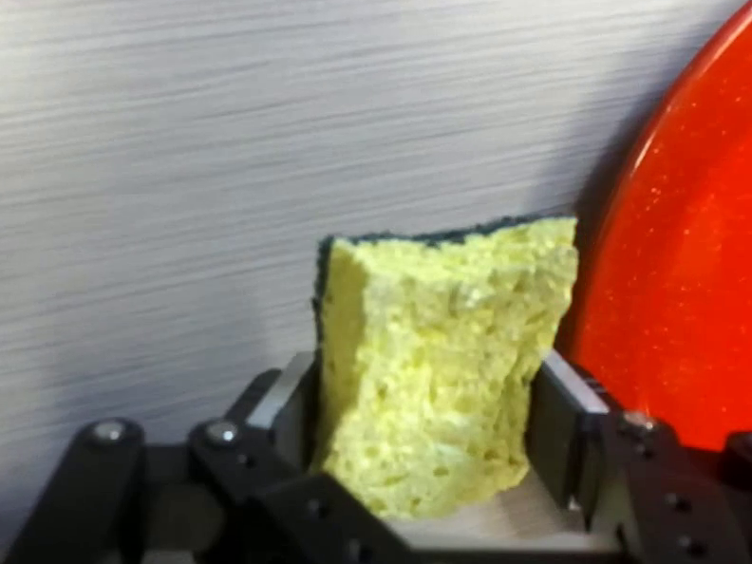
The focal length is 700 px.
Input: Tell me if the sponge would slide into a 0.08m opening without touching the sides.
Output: Yes
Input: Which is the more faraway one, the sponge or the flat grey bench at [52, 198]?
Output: The flat grey bench
